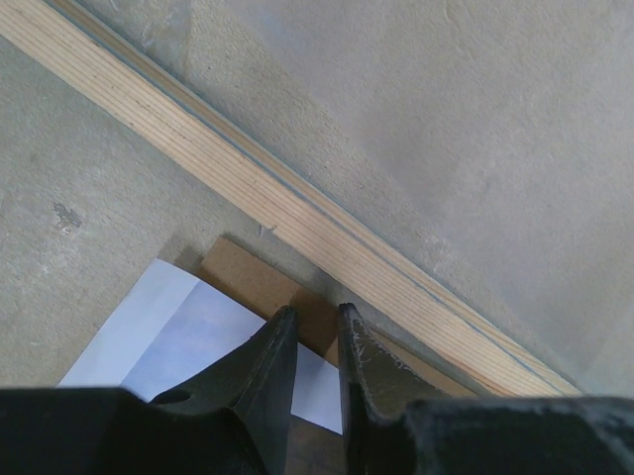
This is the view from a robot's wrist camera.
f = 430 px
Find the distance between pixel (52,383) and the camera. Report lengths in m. ~0.154 m
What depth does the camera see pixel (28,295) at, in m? ~0.148 m
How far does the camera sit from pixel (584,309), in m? ~0.167 m
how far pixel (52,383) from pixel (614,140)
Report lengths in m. ~0.226 m
